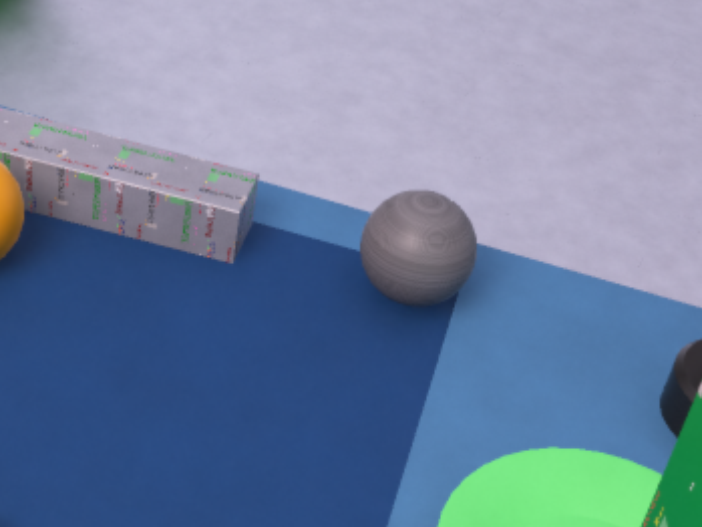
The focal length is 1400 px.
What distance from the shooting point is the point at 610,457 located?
28.05 inches

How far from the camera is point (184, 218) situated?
805 millimetres

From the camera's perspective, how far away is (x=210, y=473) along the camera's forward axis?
26.90 inches

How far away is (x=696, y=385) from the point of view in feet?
2.433

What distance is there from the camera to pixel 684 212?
2.550m

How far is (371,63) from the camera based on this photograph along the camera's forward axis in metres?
2.798

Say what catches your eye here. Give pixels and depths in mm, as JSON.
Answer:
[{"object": "box", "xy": [105, 178], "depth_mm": 801}, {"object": "ball", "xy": [419, 248], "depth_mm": 768}]
